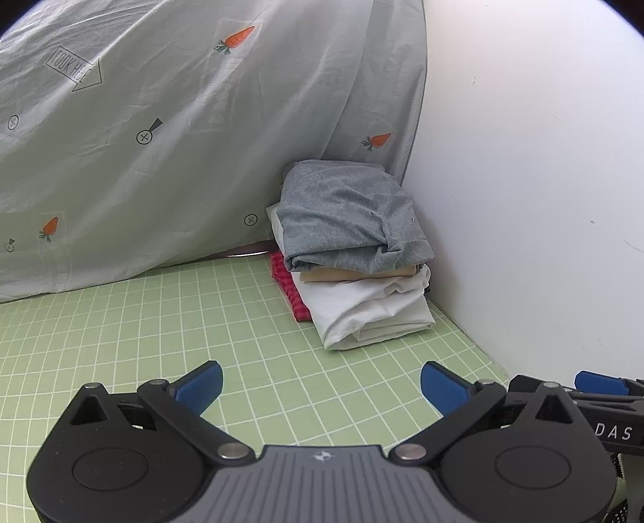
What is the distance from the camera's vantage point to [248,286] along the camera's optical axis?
60.4 centimetres

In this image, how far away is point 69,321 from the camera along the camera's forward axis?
1.442ft

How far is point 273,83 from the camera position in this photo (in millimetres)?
409

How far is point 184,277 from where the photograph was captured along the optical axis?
60.4cm

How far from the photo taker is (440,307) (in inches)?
22.96

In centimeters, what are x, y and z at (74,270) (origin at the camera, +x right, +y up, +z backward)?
(-52.9, 5.3, -48.2)

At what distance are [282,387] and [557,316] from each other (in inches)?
16.57

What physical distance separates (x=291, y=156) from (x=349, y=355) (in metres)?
0.373

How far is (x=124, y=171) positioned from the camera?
15.95 inches

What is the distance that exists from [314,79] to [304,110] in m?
0.063

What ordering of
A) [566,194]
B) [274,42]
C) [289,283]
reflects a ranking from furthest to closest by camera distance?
[289,283]
[274,42]
[566,194]

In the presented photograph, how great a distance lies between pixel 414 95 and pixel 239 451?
632mm

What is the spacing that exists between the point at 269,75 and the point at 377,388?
53.3 cm

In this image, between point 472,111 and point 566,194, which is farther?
point 472,111

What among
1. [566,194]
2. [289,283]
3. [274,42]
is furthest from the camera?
[289,283]

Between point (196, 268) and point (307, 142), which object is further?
point (196, 268)

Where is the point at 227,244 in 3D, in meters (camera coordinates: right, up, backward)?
(-0.202, 0.107, -0.617)

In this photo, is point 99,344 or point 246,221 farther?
point 246,221

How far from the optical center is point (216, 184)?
1.641ft

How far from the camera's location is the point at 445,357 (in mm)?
494

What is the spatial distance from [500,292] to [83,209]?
0.755 m

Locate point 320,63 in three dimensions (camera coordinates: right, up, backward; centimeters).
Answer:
(-0.2, 39.8, -40.6)

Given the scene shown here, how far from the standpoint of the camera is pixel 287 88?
422 millimetres
